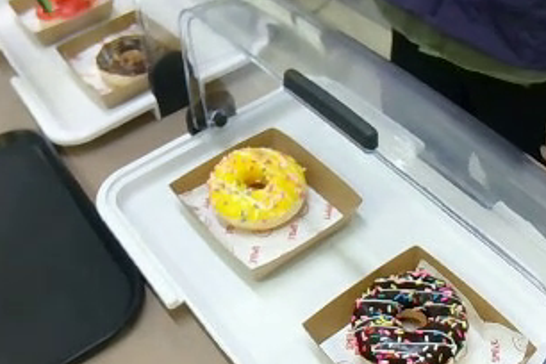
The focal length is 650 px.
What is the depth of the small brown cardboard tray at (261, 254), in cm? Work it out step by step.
True span ≈ 13.1 cm
Edges: (208, 236), (322, 162)
Span in the image = sqrt((322 - 208)^2 + (236 - 162)^2) = 136 px
Distance = focal length * true span / span in the image = 650 * 13.1 / 136 = 62.6 cm
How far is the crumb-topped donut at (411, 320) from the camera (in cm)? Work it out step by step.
True span ≈ 9.1 cm
Edges: (356, 338), (467, 313)
Span in the image = sqrt((467 - 356)^2 + (338 - 313)^2) = 114 px
Distance = focal length * true span / span in the image = 650 * 9.1 / 114 = 51.9 cm
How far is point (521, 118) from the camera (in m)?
0.814
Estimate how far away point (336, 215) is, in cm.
61.0
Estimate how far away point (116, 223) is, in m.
0.601
